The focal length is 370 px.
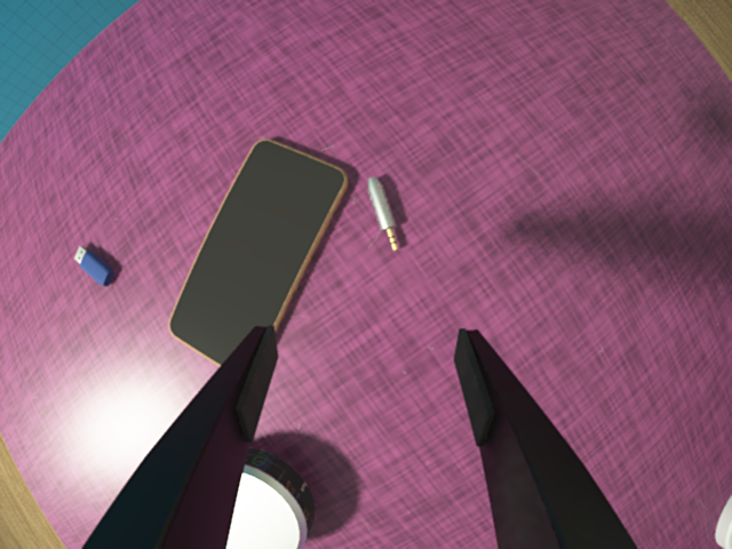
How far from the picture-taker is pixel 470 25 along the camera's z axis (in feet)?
0.79

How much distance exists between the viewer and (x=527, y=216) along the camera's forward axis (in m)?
0.23

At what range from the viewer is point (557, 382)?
0.22 m

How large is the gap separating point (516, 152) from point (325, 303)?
0.16 m

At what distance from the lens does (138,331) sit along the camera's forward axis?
23.8 centimetres

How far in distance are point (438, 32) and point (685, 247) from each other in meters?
0.25

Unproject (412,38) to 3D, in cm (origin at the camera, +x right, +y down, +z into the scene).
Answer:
(3.5, -17.7, 24.2)

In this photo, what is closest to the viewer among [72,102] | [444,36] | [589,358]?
[589,358]

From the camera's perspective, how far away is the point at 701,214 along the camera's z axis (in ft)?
0.71

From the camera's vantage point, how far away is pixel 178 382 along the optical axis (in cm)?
23.3

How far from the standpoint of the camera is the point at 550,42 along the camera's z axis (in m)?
0.23

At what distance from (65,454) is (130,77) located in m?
0.35

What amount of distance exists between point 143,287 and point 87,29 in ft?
1.86

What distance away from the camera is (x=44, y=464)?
23.7 cm

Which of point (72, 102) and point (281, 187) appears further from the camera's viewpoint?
point (72, 102)

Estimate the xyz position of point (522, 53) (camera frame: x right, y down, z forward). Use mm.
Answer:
(120, -170, 236)
